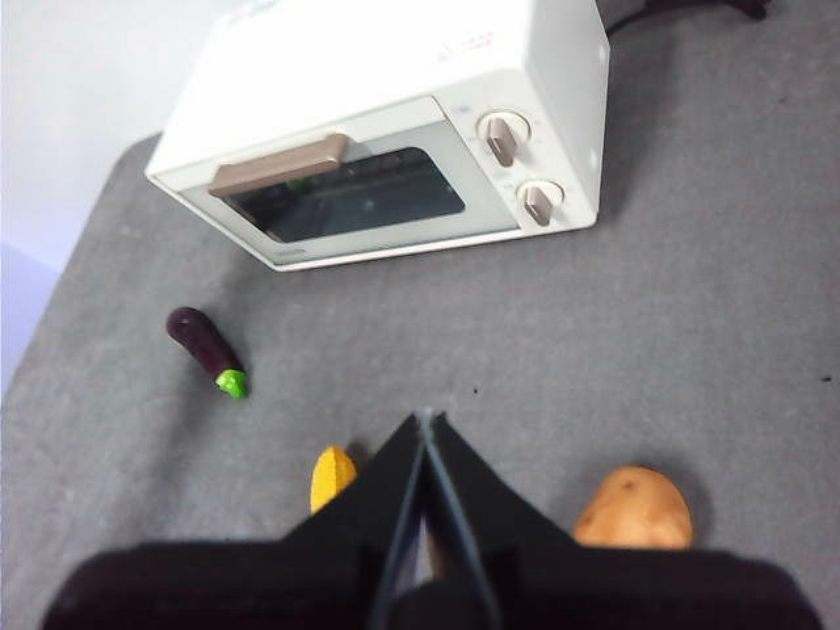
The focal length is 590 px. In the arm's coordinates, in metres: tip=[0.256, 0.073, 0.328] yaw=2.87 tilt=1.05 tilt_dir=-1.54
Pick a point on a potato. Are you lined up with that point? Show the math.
Potato: pixel (634, 508)
Spot straight below the gripper: (657, 618)
Gap right in the picture ≈ 0.006 m (measured in the arm's xy plane; from this camera angle, the point appears left of the landing spot)
Gap up in the picture ≈ 0.052 m
Picture right, in the arm's axes = (cos(yaw), sin(yaw)) = (cos(2.87), sin(2.87)) = (-0.963, 0.268)
Picture up, in the arm's axes = (-sin(yaw), cos(yaw)) = (-0.268, -0.963)
Move = gap right × picture right + gap up × picture up = 0.006 × (-0.963, 0.268) + 0.052 × (-0.268, -0.963) = (-0.020, -0.048) m
Target = tip + move = (0.256, 0.073) + (-0.020, -0.048) = (0.236, 0.025) m
Length of the move = √((-0.020)² + (-0.048)²) = 0.052 m
Lined up (within 0.02 m)? 0.052 ≥ 0.02, so no
